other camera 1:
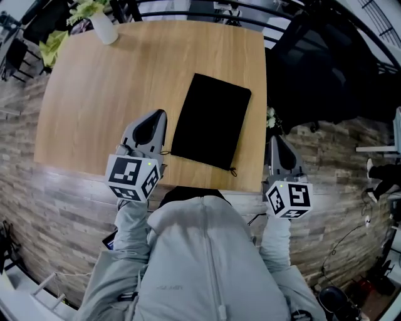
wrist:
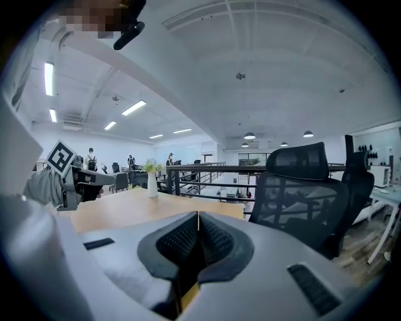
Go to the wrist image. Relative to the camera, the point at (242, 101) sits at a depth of 2.94 m.
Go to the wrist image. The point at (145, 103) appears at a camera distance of 2.16 m.
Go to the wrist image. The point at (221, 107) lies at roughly 3.43 m from the camera.
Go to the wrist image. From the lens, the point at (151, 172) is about 0.79 m away.
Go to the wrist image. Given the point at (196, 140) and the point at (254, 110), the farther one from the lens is the point at (196, 140).
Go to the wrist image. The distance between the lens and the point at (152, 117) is 3.82 m.
